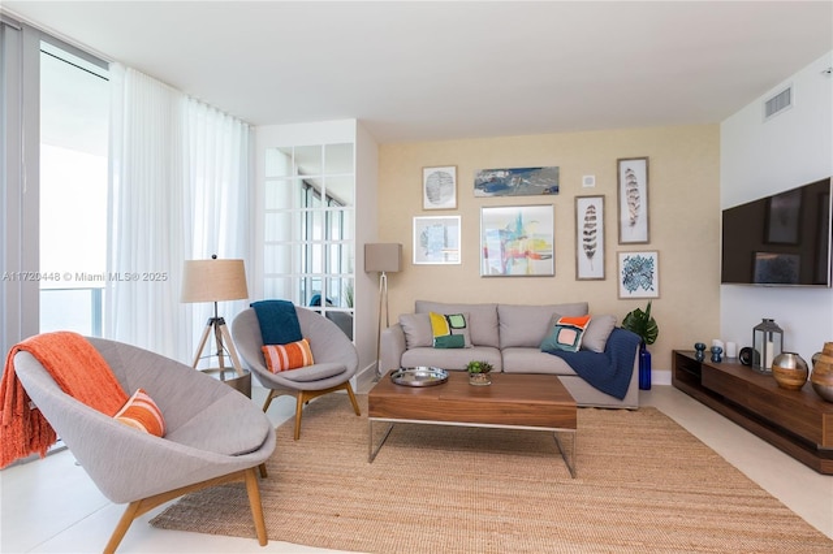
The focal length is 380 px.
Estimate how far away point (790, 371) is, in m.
2.548
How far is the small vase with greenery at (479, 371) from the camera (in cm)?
258.6
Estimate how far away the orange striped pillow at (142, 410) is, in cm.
180.8
